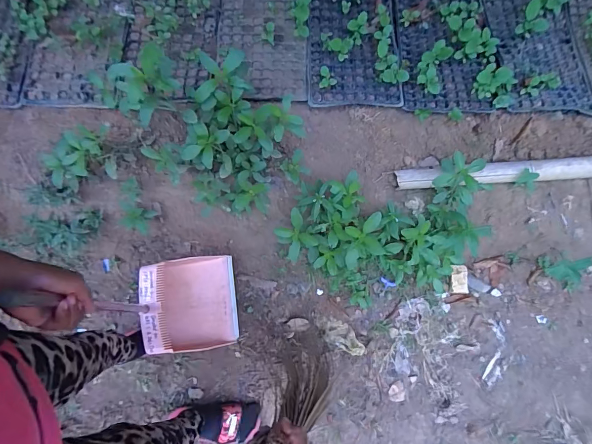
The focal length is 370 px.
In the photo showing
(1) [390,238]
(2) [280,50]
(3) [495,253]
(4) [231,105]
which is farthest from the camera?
(3) [495,253]

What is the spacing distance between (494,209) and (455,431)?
718 millimetres

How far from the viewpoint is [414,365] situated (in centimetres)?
118.6

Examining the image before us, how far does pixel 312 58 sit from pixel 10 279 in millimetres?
994

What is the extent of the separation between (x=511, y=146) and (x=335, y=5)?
28.41 inches

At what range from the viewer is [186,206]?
1179 mm

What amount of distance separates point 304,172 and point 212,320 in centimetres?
52.6

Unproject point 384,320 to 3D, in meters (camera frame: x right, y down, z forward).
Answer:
(0.299, 0.330, 1.227)

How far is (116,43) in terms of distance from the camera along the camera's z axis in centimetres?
118.1

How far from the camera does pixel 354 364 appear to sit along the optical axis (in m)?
1.19

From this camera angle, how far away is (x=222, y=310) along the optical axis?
3.766 ft

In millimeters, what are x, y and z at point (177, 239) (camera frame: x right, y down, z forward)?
(-405, 61, 1302)

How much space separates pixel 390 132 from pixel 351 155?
135 millimetres

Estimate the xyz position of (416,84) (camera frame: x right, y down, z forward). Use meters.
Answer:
(0.364, -0.414, 1.113)

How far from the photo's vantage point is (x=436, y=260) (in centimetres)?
108.4

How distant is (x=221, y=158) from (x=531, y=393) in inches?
48.59

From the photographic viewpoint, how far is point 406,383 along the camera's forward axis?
1.17 meters

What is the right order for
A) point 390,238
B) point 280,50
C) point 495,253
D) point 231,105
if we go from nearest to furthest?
point 231,105 < point 390,238 < point 280,50 < point 495,253

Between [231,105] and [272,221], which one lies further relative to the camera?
[272,221]

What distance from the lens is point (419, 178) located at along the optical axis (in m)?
1.09

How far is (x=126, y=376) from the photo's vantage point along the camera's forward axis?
3.915 feet

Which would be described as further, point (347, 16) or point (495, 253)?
point (495, 253)
